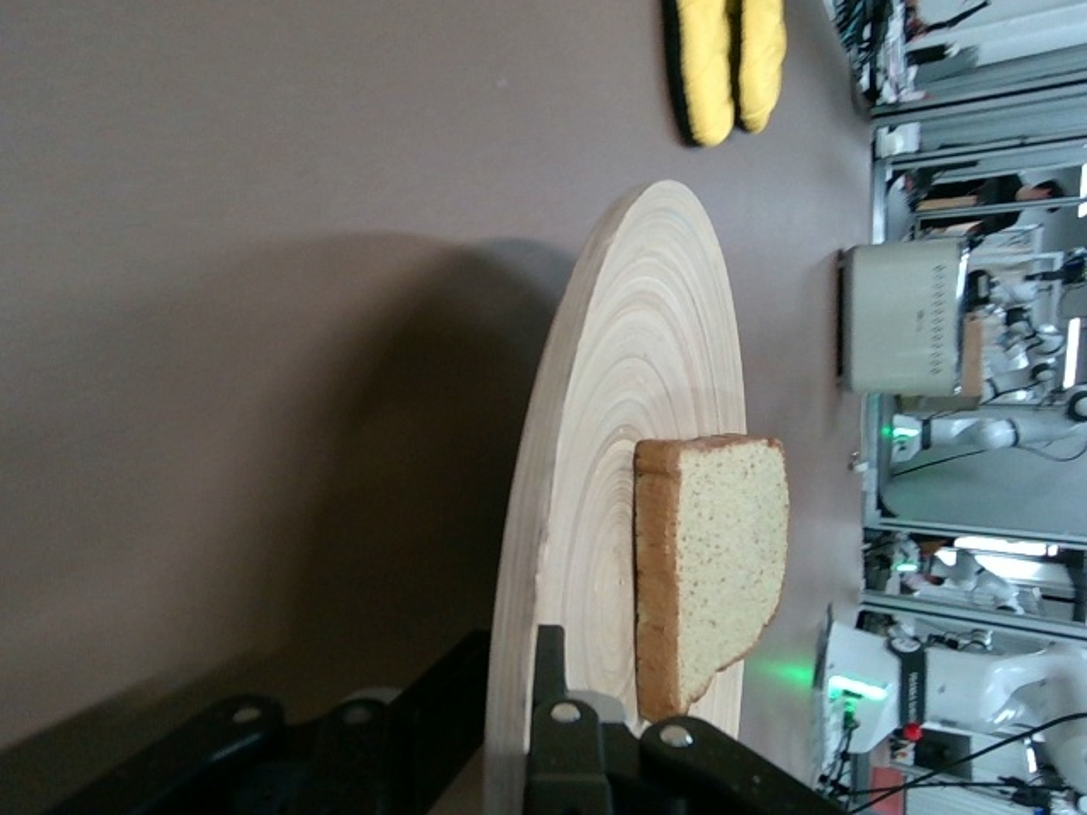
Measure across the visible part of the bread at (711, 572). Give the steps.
Physical span ~ 9.3 cm
Endpoints: (709, 437), (713, 678)
Apparent span = sqrt((713 - 709)**2 + (678 - 437)**2) = 241 px
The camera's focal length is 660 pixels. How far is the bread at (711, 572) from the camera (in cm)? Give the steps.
Distance = focal length * physical span / apparent span = 660 * 9.3 / 241 = 25.5 cm
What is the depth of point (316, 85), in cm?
16.5
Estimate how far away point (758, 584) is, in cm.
28.9
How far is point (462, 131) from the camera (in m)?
0.22
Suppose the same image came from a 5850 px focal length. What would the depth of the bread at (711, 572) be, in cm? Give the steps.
Distance = focal length * physical span / apparent span = 5850 * 9.3 / 241 = 225.7 cm
